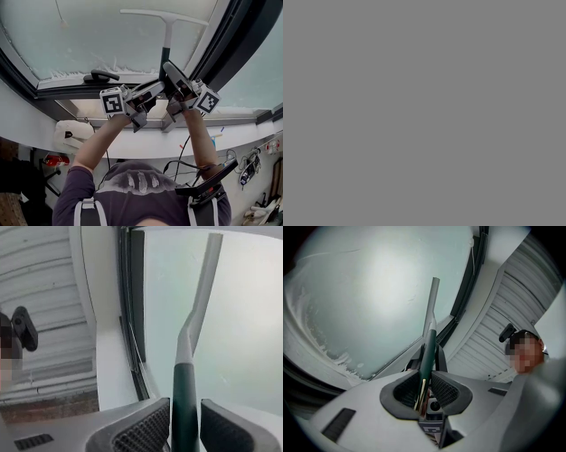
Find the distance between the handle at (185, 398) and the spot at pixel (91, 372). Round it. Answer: Somewhere around 198 cm.
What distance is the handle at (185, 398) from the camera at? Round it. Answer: The depth is 10 cm.
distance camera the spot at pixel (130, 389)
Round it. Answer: 90 cm or so.
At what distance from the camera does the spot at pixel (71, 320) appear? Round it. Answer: That's 175 cm.
